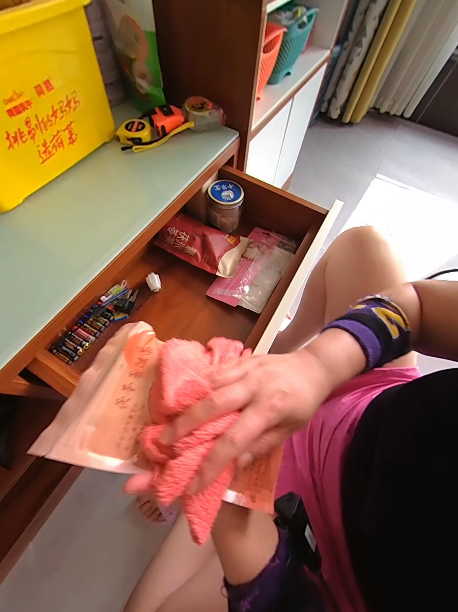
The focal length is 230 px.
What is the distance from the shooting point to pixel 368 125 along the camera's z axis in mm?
1264

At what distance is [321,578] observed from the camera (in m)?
0.261

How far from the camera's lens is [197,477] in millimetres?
169

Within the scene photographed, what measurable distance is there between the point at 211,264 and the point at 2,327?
58.9 centimetres

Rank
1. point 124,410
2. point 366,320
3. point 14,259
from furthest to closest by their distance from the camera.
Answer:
point 14,259 → point 366,320 → point 124,410

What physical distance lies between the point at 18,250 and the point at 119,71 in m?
0.479

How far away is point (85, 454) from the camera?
6.96 inches

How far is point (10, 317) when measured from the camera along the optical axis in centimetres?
62.1

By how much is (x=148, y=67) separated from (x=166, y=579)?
0.828 m

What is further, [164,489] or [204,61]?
[204,61]

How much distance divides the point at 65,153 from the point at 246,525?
0.585m

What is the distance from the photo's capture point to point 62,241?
649mm

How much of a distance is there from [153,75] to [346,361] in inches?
23.90

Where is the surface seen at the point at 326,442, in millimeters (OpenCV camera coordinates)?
(164, 230, 390)

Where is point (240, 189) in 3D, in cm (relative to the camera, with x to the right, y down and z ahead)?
(2.6, -27.1, 53.8)

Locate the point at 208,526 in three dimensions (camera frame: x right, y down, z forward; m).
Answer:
(-0.015, 0.163, 0.171)

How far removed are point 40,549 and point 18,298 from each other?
625mm

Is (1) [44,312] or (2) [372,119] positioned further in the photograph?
(2) [372,119]

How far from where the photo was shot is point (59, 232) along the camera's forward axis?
639 mm

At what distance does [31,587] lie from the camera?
1.717 ft

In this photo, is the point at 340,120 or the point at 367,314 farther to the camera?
the point at 340,120

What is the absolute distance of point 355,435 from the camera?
14.44 inches

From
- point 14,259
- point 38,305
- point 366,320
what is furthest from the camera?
point 38,305
